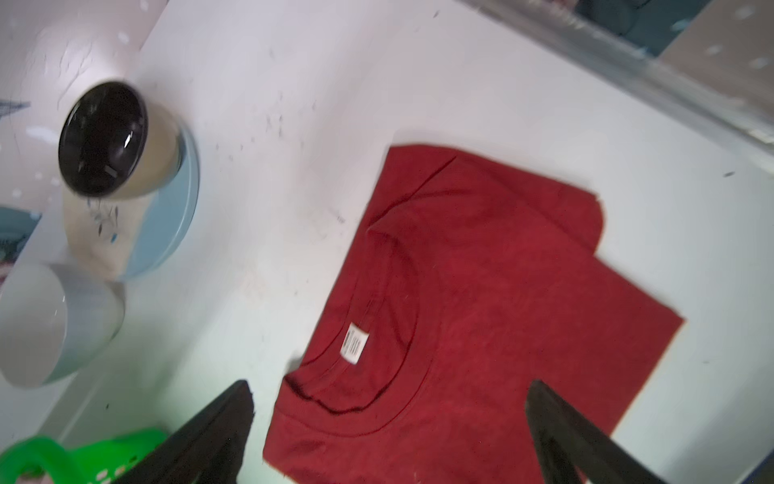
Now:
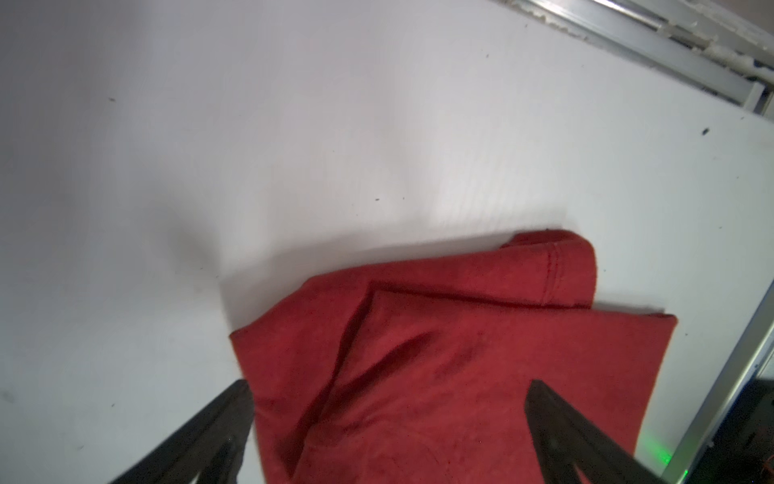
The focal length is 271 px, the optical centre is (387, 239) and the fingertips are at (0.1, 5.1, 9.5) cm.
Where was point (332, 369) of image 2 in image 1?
[418, 186]
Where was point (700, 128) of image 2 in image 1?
[723, 172]
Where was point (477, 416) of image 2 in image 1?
[480, 278]
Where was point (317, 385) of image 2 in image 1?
[408, 190]
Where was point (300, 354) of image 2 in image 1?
[408, 172]
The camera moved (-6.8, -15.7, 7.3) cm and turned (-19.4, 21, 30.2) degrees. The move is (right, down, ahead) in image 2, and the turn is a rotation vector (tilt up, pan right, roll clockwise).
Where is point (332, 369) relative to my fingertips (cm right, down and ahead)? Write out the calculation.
Same point in image 1: (418, 186)
Lens distortion: small
With the camera's turn undone = (418, 186) rotated by (19.4, -21, -30.2) degrees = (253, 96)
Parallax in y = 96 - 369 = -273 px
Pixels from centre = 96 - 239 = -143 px
Depth = (focal length × move down - pixels from centre × move ahead) / parallax = (271 × (-15.7) - (-143) × 7.3) / (-273) = (-4254.7 - (-1043.9)) / (-273) = -3210.8 / (-273) = 11.8 cm
Right of the camera ≈ -2.4 cm
Down from the camera ≈ 5.3 cm
From the fingertips = (right, down, depth) - fingertips = (-2.4, 5.3, 11.8) - (0.1, 5.1, 9.5) = (-2.5, 0.2, 2.3) cm
Between the fingers? no
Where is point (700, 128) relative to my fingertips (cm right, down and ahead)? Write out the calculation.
Same point in image 1: (723, 172)
Lens distortion: small
With the camera's turn undone = (723, 172) rotated by (19.4, -21, -30.2) degrees = (504, -32)
Parallax in x = 504 - 700 = -196 px
Pixels from centre = 504 - 387 = 117 px
Depth = (focal length × move right - pixels from centre × move ahead) / parallax = (271 × (-6.8) - 117 × 7.3) / (-196) = (-1842.8 - 854.1) / (-196) = -2696.9 / (-196) = 13.8 cm
Right of the camera ≈ 16.0 cm
Down from the camera ≈ -5.2 cm
From the fingertips = (right, down, depth) - fingertips = (16.0, -5.2, 13.8) - (0.1, 5.1, 9.5) = (15.9, -10.3, 4.3) cm
Between the fingers? no
